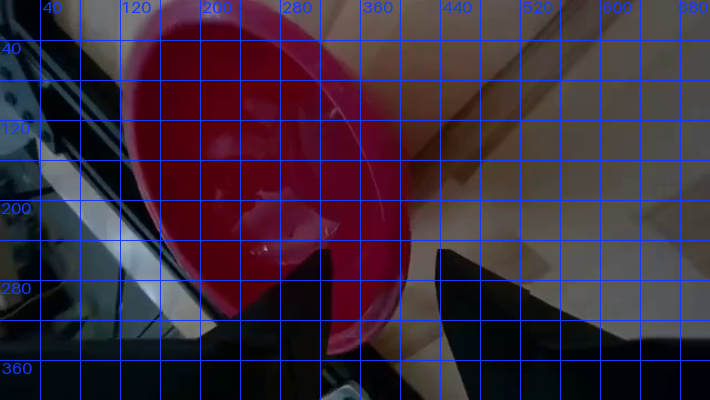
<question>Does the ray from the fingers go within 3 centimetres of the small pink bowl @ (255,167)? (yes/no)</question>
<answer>no</answer>
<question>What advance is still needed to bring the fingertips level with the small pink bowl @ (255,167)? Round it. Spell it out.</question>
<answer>five centimetres</answer>
